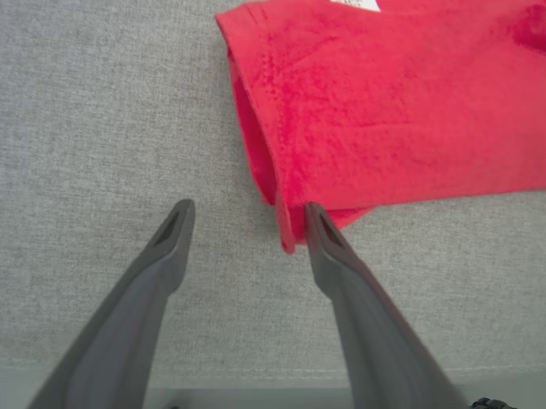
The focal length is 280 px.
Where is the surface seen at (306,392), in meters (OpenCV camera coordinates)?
(0.017, 0.097, 0.146)

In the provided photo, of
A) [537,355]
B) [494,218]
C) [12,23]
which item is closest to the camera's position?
[12,23]

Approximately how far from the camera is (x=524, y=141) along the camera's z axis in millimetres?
155

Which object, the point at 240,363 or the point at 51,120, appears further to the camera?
the point at 240,363

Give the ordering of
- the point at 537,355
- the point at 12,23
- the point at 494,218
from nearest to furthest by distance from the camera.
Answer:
the point at 12,23 < the point at 494,218 < the point at 537,355

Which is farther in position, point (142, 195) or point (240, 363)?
point (240, 363)

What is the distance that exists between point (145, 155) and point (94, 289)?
62 mm

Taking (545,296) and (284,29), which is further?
(545,296)

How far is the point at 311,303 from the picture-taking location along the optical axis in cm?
13.7

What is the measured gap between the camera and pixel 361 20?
0.442 feet

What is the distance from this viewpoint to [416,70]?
5.65 inches

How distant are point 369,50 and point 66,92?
142 millimetres

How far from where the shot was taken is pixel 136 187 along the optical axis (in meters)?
0.113

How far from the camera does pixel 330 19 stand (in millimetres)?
127

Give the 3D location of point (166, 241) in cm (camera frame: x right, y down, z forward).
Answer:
(-3.2, 1.1, 8.0)

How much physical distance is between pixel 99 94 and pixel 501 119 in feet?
0.650

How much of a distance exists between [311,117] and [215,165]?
49 mm

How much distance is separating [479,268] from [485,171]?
0.051 m

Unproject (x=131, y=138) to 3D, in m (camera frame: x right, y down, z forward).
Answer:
(-0.062, -0.029, 0.113)

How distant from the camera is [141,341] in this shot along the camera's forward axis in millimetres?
60

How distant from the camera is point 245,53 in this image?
0.342 feet

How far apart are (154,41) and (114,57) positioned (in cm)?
2.0

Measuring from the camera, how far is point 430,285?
0.494 ft
